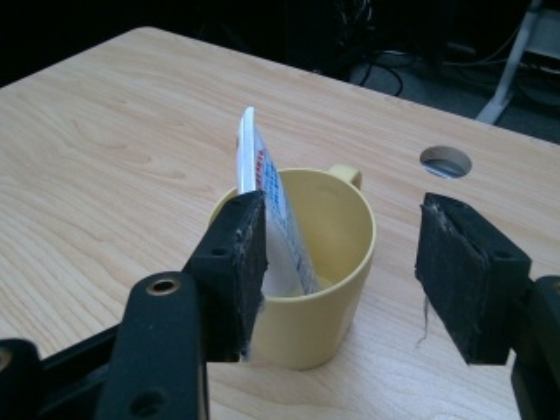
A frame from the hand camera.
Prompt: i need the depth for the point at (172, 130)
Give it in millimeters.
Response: Seen from the camera, the point at (172, 130) lies at a depth of 435 millimeters.

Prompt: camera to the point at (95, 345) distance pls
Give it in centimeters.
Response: The range from the camera to the point at (95, 345) is 6.9 centimeters.

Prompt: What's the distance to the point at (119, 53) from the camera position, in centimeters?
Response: From the lens, the point at (119, 53) is about 58.6 centimeters away.

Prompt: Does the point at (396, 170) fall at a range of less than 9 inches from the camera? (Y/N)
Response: N

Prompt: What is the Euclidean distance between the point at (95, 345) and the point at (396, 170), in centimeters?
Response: The actual distance between the point at (95, 345) and the point at (396, 170) is close to 33.0 centimeters.

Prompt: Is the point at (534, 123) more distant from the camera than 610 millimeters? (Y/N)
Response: Y

